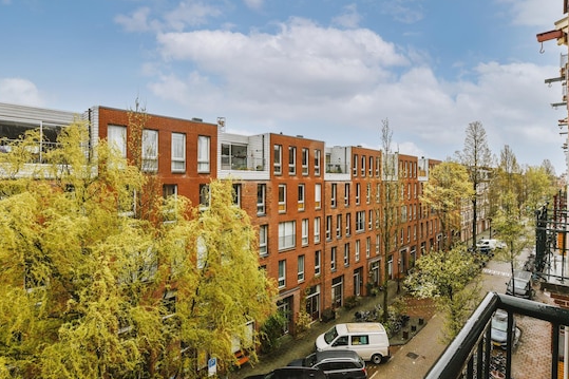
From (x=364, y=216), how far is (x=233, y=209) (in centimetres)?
1807

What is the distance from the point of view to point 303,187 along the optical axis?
22.9 m

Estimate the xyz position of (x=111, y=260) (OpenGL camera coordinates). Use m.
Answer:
(-4.69, -1.92, -9.94)

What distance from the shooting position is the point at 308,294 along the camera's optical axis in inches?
898

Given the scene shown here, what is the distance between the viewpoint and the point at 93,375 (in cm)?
834

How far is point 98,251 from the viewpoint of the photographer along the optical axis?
8.82m

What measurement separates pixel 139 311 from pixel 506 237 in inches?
899

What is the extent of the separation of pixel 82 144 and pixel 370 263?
23.0m

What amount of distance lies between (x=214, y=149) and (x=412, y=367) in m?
14.5

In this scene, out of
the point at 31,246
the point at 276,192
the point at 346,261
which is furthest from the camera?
the point at 346,261

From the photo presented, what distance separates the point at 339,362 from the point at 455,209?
83.2ft

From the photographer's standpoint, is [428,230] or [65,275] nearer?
[65,275]

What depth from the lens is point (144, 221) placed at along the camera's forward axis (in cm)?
1082

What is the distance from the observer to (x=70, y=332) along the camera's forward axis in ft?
25.7

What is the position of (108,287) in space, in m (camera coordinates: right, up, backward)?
(-4.17, -2.33, -8.71)

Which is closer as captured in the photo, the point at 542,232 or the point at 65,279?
the point at 542,232

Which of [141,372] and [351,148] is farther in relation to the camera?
[351,148]

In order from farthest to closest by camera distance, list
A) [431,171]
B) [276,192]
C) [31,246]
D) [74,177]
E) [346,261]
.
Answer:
[431,171] → [346,261] → [276,192] → [74,177] → [31,246]

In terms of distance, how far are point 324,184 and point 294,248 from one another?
537 cm

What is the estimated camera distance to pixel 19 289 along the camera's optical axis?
26.7ft

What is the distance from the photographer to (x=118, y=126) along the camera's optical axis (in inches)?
576

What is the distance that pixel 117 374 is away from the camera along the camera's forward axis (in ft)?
32.2

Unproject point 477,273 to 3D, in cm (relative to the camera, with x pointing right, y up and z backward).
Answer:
(1176, -513, -2119)
